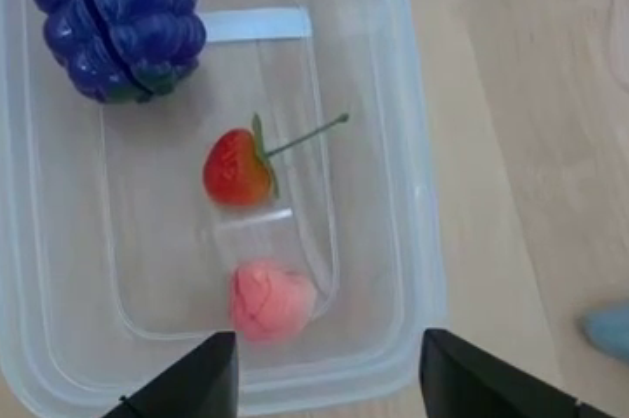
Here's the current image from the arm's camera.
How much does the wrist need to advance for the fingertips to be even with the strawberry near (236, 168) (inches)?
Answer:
Close to 3.5 inches.
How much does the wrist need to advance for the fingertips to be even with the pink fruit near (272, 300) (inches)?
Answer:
Close to 2.7 inches.
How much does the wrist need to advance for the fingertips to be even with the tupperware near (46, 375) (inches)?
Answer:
Close to 2.9 inches.
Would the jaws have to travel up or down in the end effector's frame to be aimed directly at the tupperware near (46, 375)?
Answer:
It's down.
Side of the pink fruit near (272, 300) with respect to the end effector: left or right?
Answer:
The pink fruit near (272, 300)? left.
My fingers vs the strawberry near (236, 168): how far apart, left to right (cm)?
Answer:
It comes to 2.3 centimeters left.
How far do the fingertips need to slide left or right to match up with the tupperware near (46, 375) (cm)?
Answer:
My estimate is 9.0 centimeters left.
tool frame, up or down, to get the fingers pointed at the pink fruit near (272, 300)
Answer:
Shift down.
